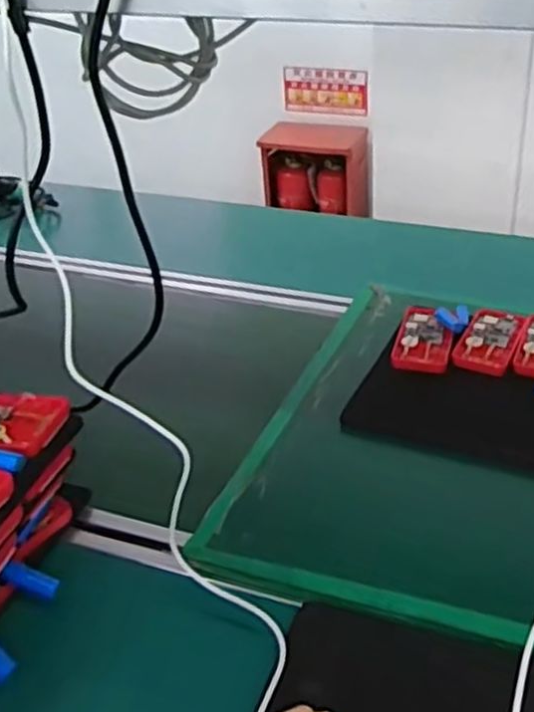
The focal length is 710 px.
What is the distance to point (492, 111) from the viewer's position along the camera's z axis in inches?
76.97

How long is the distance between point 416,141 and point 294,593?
6.007 feet

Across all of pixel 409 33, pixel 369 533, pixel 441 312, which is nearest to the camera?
pixel 369 533

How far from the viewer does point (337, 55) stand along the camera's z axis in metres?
2.326

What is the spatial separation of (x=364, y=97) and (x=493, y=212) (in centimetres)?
64.5

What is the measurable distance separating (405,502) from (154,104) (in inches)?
19.51

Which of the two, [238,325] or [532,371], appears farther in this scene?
[238,325]

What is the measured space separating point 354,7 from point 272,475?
43.5 cm

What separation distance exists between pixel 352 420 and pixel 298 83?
1.959 m

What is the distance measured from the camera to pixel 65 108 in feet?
7.486

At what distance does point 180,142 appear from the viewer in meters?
2.609

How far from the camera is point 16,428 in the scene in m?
0.626

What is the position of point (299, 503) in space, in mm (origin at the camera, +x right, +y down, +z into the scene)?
(33, 133, 678)

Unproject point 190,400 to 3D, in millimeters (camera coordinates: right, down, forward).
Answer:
(-101, 58, 1030)

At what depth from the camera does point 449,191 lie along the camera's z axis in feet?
7.008

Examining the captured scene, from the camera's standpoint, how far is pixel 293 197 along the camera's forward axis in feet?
8.082

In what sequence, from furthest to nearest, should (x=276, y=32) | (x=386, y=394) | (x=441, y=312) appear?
(x=276, y=32) > (x=441, y=312) > (x=386, y=394)

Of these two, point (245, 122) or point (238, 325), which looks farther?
point (245, 122)

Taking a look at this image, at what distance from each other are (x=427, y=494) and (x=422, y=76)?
1.651 meters

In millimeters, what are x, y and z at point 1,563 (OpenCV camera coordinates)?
(-196, 153, 594)

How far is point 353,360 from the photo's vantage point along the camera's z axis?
2.737ft

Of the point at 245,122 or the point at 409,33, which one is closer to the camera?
the point at 409,33

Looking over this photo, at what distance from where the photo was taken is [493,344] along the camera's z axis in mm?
804
